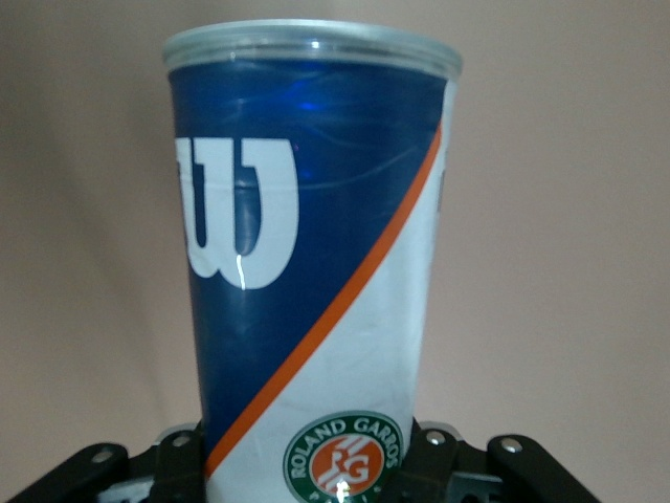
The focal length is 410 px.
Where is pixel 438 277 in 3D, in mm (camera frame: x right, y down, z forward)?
(67, 16, 272)

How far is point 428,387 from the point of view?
0.276 m

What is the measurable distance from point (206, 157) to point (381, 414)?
0.075 meters

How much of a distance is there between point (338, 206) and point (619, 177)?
263 mm

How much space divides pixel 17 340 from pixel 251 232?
27.6cm

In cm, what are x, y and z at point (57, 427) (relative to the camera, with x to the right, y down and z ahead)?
(-19.3, 11.9, 27.5)

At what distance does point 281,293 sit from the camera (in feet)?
0.303

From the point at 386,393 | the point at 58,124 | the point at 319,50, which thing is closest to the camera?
the point at 319,50

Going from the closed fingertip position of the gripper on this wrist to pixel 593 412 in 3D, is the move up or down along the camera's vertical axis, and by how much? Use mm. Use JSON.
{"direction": "down", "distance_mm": 51}

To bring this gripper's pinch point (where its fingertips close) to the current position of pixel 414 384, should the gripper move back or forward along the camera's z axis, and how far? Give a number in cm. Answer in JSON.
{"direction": "back", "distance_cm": 5.1}

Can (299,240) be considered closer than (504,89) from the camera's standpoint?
Yes

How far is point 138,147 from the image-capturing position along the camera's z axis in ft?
0.862

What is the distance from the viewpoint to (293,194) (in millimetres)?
87

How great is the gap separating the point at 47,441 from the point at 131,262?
0.138 meters

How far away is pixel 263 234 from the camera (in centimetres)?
9.0

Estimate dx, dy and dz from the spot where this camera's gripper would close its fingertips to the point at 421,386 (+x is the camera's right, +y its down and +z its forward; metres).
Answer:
(0.068, 0.031, 0.112)

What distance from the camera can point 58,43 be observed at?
0.257 meters

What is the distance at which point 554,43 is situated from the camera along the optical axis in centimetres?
26.2

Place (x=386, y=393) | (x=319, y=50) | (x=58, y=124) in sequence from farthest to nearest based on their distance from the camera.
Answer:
(x=58, y=124)
(x=386, y=393)
(x=319, y=50)

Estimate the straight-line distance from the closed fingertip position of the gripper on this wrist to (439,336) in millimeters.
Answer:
136

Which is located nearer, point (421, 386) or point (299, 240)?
point (299, 240)

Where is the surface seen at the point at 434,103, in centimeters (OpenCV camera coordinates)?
(2.3, -3.5, 9.4)

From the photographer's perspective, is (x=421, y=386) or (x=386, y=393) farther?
(x=421, y=386)

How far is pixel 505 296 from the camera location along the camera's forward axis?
0.273m

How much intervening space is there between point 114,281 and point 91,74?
13.5cm

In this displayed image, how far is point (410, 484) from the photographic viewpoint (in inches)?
3.49

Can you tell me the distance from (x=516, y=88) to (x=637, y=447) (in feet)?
0.854
